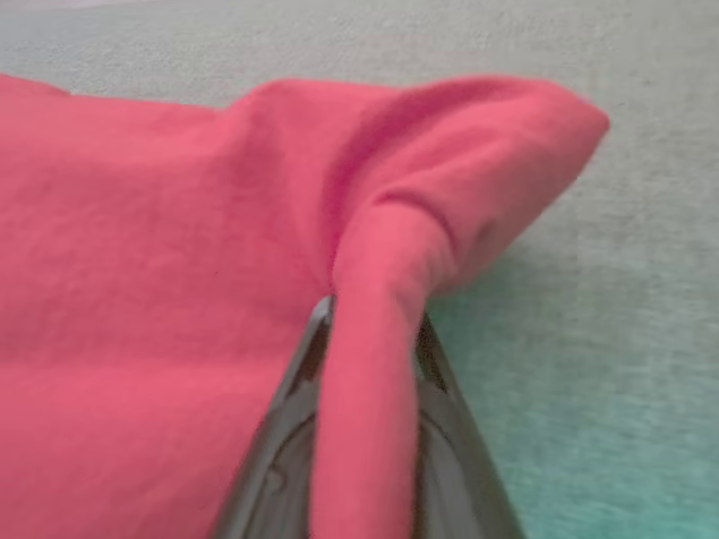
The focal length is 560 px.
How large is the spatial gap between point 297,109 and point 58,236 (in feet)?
0.17

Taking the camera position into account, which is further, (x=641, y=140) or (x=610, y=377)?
(x=641, y=140)

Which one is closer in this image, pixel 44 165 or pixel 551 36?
pixel 44 165

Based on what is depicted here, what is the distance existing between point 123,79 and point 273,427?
8.20 inches

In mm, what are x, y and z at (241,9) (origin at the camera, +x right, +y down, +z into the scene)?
(-58, -129, 274)

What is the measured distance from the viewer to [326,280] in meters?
0.10

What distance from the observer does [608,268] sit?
12.0cm

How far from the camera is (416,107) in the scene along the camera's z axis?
106 millimetres

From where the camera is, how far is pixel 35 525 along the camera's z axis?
80 millimetres

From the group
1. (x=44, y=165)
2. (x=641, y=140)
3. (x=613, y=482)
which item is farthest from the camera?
(x=641, y=140)

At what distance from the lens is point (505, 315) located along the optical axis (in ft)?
0.38

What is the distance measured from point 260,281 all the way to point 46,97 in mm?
86

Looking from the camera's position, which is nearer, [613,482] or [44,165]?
[613,482]

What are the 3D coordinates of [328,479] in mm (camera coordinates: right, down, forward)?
(-4, 24, 65)

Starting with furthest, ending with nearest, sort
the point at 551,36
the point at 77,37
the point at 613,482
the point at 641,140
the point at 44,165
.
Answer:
the point at 77,37 → the point at 551,36 → the point at 641,140 → the point at 44,165 → the point at 613,482

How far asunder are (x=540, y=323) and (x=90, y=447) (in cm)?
8.5

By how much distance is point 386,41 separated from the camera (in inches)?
8.44

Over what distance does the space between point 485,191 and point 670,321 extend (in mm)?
49

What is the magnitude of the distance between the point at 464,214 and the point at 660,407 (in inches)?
1.97

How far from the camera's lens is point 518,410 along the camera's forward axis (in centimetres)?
10.4

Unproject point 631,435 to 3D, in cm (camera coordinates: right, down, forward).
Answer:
(4.7, 2.9, 9.7)

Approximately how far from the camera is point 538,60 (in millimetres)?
183

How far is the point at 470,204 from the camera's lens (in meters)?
0.09
